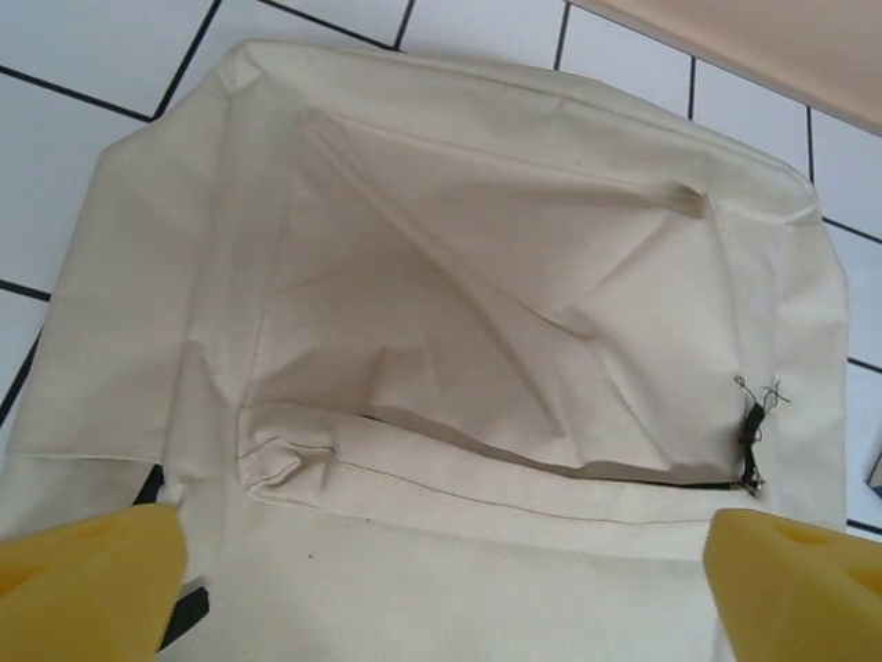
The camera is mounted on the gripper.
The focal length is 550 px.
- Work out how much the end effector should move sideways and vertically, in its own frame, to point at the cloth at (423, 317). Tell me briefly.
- The gripper should go 1.0cm to the left and 4.0cm down.
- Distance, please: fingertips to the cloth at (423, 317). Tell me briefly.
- The fingertips are 18.0cm from the cloth.
